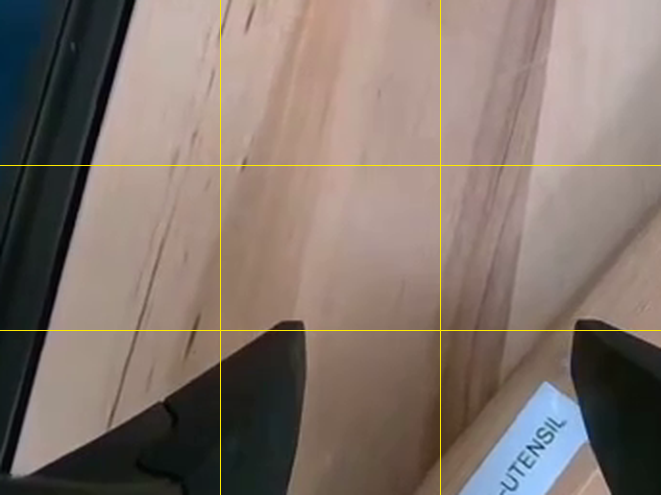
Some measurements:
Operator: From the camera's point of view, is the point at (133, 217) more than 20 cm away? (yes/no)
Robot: no
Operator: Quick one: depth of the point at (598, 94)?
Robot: Looks like 13.0 cm.
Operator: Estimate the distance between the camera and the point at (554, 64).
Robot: It's 13.2 cm away.
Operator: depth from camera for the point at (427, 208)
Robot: Around 13.2 cm.
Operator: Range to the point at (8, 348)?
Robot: Roughly 14.0 cm from the viewpoint.
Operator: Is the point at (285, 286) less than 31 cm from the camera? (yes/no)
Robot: yes
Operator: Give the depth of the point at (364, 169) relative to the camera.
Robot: About 13.5 cm from the camera.
